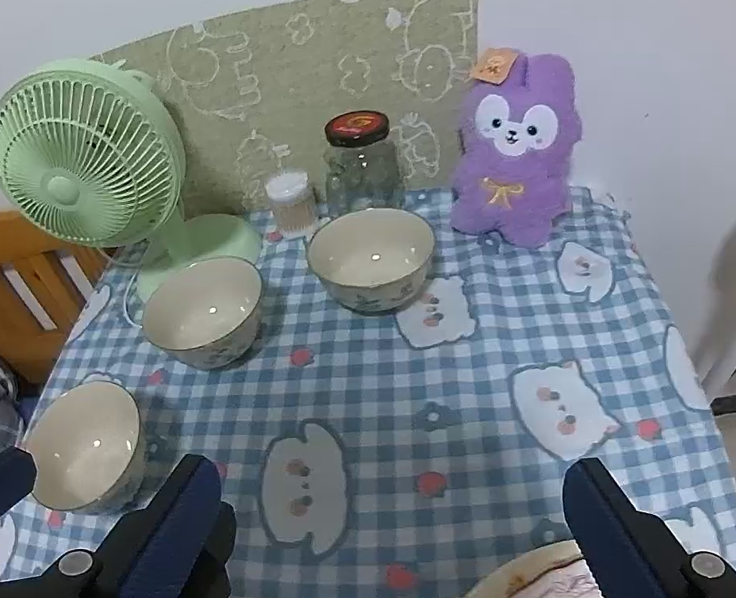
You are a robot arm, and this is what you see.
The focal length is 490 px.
If I'm looking through this camera, how far away is point (300, 415) in cm? Round it. Number only.
=> 42
If I'm looking through this camera, how far away is point (550, 530) in cm? Round it. Number only.
=> 31
If I'm looking through this camera, how far away is point (252, 531) in cm? Round it. Number only.
=> 34
If I'm looking through this camera, how far away is point (299, 563) in cm? Round it. Number only.
=> 32
If I'm looking through this camera, how far away is point (671, 523) in cm? Round it. Number only.
=> 29
If I'm looking through this camera, how far away is point (139, 100) in cm? Round it. Number only.
=> 35
How far away does point (1, 461) sit from the point where this was shot in cm? Round it. Number only.
=> 13
How far are point (671, 523) and point (139, 100) from each other in cm? Round it. Number only.
=> 54
